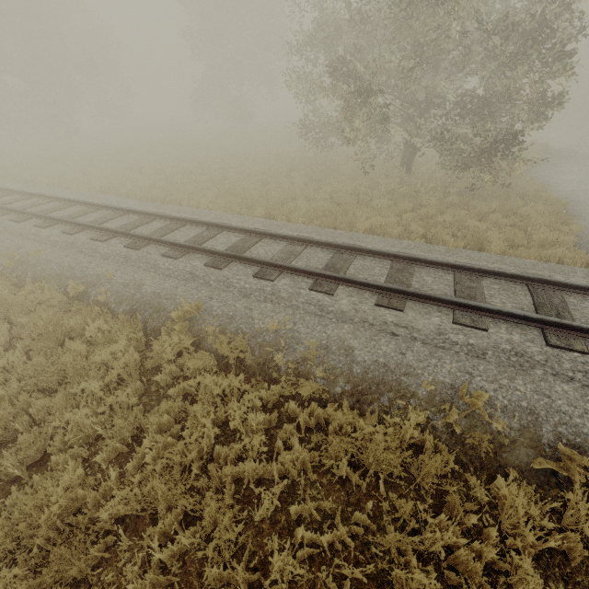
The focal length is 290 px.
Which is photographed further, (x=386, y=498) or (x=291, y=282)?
(x=291, y=282)

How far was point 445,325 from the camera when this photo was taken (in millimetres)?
5281

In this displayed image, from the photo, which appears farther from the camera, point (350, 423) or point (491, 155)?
point (491, 155)

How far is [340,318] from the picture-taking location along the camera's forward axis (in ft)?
18.6

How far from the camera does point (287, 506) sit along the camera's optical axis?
11.9 ft

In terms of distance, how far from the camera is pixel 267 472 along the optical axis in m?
3.81

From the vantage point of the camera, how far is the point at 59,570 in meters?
2.97

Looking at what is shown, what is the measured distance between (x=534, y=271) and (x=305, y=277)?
17.4 feet

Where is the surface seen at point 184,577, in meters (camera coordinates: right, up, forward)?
(-1.16, -2.99, 3.11)

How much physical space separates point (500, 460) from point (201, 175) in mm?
17246

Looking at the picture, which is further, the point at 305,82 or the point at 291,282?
the point at 305,82

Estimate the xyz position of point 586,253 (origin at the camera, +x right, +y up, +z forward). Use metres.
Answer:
(8.91, 1.25, 8.98)

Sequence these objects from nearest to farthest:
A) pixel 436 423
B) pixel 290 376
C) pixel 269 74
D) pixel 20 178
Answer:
1. pixel 436 423
2. pixel 290 376
3. pixel 20 178
4. pixel 269 74

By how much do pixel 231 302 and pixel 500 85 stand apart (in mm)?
12170

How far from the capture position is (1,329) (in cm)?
584

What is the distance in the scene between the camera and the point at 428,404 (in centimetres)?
432

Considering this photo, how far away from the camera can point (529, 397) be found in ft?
13.8

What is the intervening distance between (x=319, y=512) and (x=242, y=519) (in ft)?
3.06

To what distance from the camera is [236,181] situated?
15.3 m

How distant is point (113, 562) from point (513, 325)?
6.67 meters

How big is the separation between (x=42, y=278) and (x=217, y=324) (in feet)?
17.6

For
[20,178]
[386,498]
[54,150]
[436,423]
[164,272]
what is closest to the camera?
[386,498]
